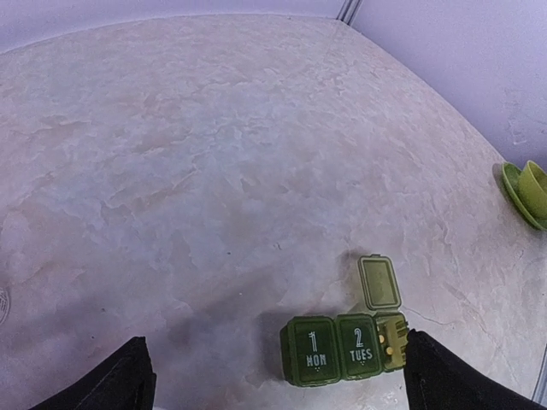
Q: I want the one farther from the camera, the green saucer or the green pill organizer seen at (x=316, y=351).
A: The green saucer.
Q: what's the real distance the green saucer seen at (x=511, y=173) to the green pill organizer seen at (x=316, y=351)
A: Roughly 50.4 centimetres.
